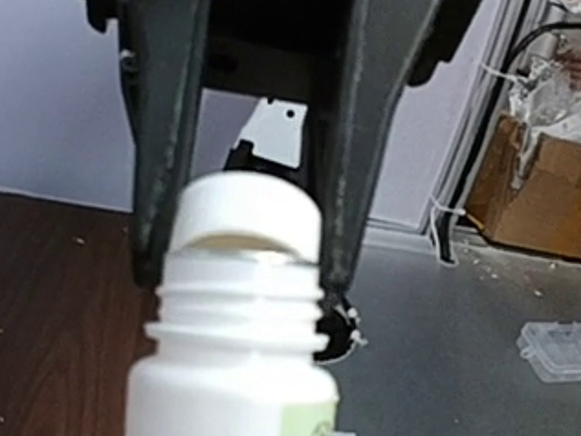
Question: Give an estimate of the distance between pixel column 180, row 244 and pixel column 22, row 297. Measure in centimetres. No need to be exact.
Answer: Just about 43 cm.

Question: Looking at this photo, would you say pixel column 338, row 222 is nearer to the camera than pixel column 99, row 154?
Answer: Yes.

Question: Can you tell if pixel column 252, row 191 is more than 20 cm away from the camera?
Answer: No.

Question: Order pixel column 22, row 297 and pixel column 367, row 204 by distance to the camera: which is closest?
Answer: Pixel column 367, row 204.

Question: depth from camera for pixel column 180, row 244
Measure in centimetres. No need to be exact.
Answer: Roughly 9 cm from the viewpoint.

